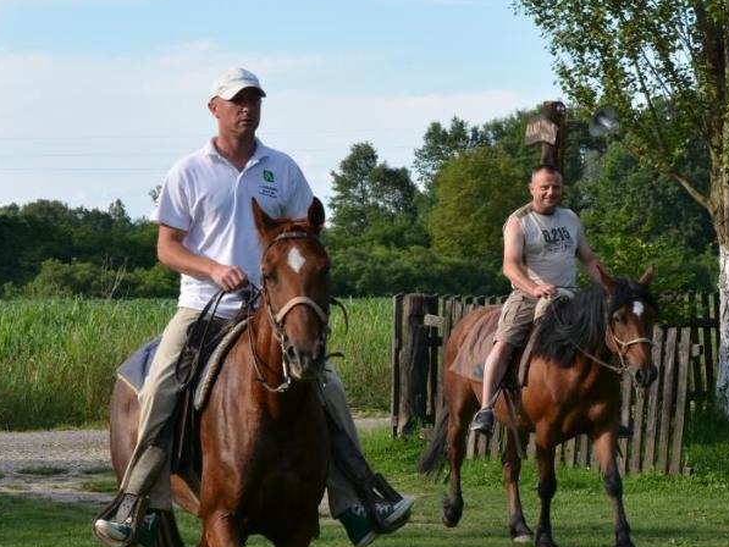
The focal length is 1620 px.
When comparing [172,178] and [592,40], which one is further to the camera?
[592,40]

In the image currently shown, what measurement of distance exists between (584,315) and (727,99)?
28.7ft

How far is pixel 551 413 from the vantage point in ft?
42.2

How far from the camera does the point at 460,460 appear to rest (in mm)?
14152

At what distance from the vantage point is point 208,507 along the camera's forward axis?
7.01 metres

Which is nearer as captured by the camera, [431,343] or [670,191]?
[431,343]

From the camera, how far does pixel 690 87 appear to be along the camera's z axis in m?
20.7

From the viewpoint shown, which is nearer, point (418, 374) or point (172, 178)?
point (172, 178)

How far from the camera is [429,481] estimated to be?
692 inches

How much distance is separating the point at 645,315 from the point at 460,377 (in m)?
2.42

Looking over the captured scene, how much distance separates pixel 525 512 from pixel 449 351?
1631 mm

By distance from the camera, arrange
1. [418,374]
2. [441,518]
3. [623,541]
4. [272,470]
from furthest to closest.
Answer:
[418,374] > [441,518] > [623,541] > [272,470]

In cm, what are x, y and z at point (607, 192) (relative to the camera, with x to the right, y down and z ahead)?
(1169, -391, 7780)

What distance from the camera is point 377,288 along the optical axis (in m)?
65.6

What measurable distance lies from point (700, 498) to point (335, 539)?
4.25 metres

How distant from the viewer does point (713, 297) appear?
69.2ft

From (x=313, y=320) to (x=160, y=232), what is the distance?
141cm

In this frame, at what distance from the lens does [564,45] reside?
69.3 ft

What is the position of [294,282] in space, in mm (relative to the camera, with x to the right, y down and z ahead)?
(-275, 38, 6488)

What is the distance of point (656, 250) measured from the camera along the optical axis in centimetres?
2096

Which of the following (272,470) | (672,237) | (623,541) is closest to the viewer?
(272,470)

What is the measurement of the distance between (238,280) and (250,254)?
0.45 m

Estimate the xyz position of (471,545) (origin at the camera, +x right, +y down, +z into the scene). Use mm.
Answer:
(862, 2182, 12924)
